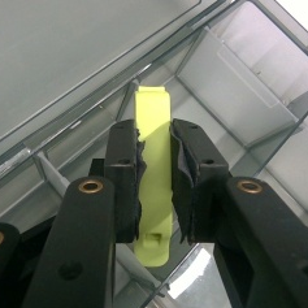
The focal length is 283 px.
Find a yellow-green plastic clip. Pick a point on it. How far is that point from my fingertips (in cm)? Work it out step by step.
Where the fingertips would meet: pixel (146, 143), depth ≈ 10.8 cm
Yellow-green plastic clip: pixel (152, 123), depth ≈ 9.6 cm
Ahead = object depth - fingertip depth = 9.6 - 10.8 = -1.2 cm
Right of the fingertips ≈ 0.2 cm
Down from the fingertips ≈ -0.6 cm
Straight-line distance = √(ahead² + right² + down²) = √((-1.2)² + 0.2² + (-0.6)²) = 1.4 cm
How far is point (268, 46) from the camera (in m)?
0.167
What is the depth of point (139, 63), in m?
0.123
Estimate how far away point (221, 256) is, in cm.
7.8
